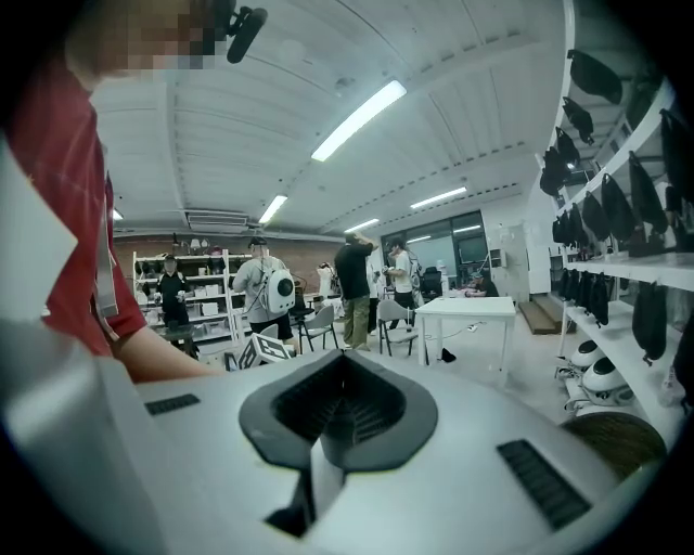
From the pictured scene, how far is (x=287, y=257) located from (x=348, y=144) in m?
3.502

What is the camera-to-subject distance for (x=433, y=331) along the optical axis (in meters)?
2.604

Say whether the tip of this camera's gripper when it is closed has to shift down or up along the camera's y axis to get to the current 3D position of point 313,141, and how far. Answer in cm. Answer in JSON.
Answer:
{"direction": "up", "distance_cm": 175.9}

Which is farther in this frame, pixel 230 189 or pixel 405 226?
pixel 405 226

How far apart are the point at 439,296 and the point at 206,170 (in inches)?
219.29

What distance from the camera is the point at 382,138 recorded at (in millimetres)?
1849

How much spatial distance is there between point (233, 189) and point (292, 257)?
256.7 cm

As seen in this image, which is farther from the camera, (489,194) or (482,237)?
(482,237)

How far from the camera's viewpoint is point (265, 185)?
2.609 m

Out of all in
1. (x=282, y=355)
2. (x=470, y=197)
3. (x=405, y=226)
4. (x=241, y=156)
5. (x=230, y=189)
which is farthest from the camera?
(x=405, y=226)

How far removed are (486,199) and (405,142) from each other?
319.5 cm

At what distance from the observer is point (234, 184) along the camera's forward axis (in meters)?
2.346

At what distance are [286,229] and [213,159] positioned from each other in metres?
3.084

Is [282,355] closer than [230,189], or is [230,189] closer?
[282,355]

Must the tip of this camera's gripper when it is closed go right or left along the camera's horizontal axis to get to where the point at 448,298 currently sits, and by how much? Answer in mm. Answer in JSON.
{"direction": "right", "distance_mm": 1162}

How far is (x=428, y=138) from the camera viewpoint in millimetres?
1795

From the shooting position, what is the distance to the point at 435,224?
4614 millimetres

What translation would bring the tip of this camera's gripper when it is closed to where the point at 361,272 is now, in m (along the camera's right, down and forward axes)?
(0.210, -0.029, 2.115)

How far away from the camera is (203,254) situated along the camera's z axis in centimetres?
288.5

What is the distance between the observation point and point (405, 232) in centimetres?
521.9

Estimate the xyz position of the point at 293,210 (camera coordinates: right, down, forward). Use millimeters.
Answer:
(-1335, -1502, 3841)

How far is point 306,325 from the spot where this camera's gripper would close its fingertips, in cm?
205.4

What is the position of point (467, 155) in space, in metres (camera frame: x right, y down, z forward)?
(2.053, -1.958, 2.044)

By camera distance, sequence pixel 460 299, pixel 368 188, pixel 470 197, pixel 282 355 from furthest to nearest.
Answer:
pixel 470 197 > pixel 368 188 > pixel 460 299 > pixel 282 355

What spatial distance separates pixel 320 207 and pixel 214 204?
2.422 m

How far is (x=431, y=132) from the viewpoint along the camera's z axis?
5.518ft

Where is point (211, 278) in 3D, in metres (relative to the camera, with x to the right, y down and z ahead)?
(-3.059, 0.164, 3.094)
